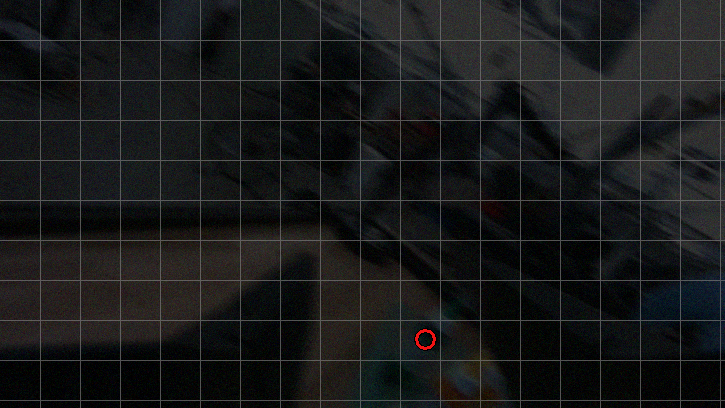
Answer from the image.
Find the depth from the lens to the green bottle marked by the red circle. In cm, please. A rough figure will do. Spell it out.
Thirty-eight centimetres.
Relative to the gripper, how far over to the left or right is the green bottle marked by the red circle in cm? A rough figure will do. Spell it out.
Five centimetres right.
